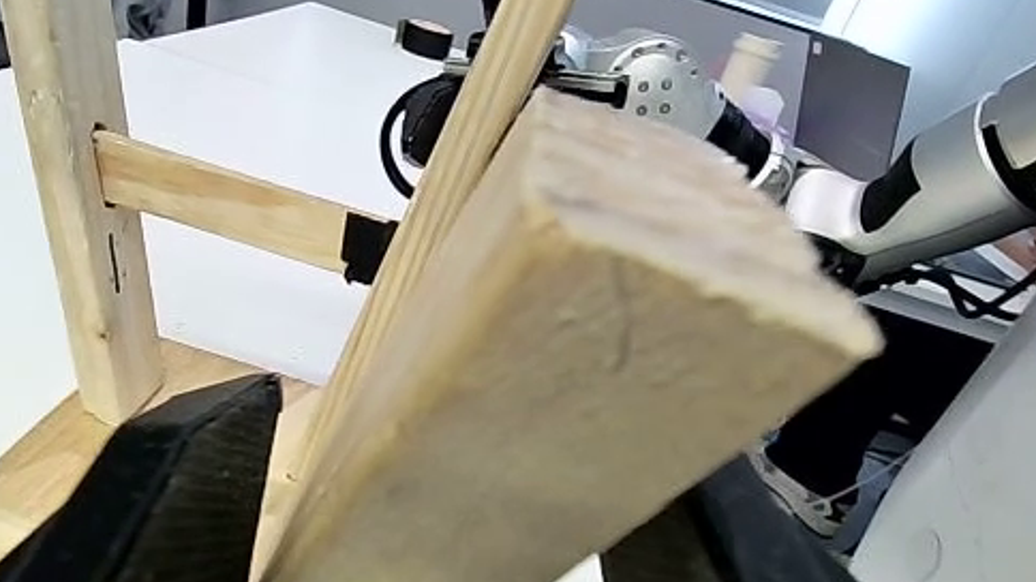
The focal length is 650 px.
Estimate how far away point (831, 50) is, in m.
0.953
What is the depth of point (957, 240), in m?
0.349
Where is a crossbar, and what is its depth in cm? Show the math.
Position in the image: (221, 200)
Opposite edges: (97, 164), (342, 239)
Size in the image = √((342 − 97)² + (239 − 164)²) = 256 px
Real size ≈ 9.8 cm
Distance from the camera = focal length × real size / size in the image = 650 × 9.8 / 256 = 24.9 cm
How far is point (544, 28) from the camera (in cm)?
16.8
